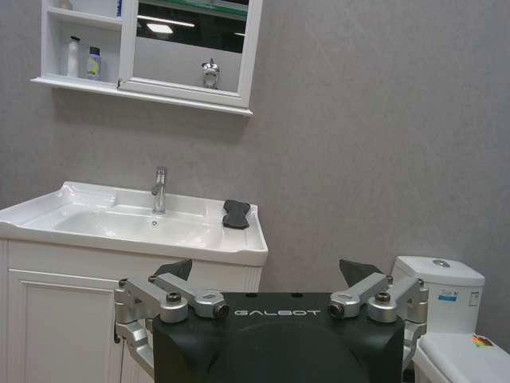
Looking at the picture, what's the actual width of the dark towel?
Something like 0.082 metres.
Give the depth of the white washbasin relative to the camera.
About 1.083 metres.
